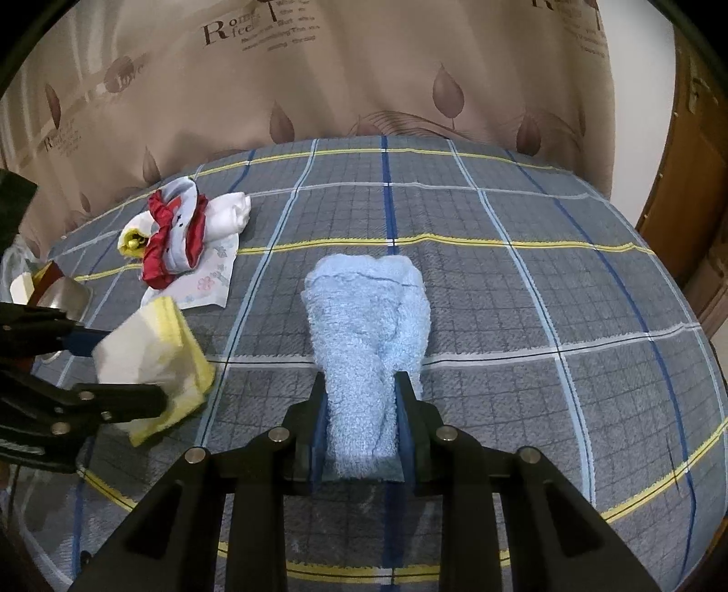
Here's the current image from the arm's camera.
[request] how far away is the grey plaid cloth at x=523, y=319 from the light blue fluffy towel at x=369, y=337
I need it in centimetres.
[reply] ~11.3 cm
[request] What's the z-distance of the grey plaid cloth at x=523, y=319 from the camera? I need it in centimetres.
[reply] ~16.3 cm
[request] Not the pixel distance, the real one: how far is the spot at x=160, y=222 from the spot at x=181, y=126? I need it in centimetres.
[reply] ~29.1 cm
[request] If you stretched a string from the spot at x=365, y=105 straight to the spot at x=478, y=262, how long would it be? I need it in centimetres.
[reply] ~32.6 cm
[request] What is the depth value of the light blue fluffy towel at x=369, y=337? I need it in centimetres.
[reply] ~11.7 cm
